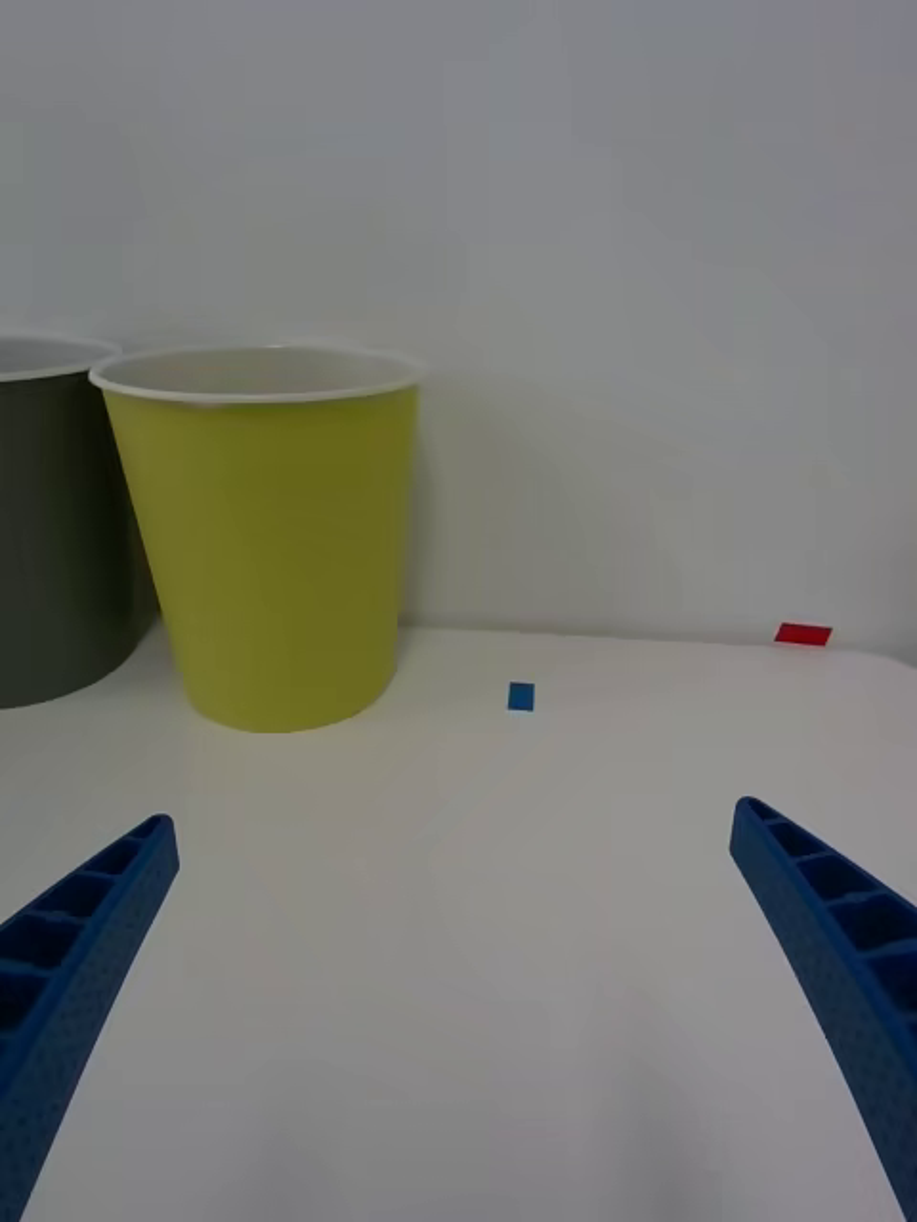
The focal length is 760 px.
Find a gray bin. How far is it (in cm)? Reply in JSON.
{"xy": [75, 579], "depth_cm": 51.0}
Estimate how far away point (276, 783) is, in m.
0.461
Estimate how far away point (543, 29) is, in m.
0.465
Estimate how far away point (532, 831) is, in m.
0.430
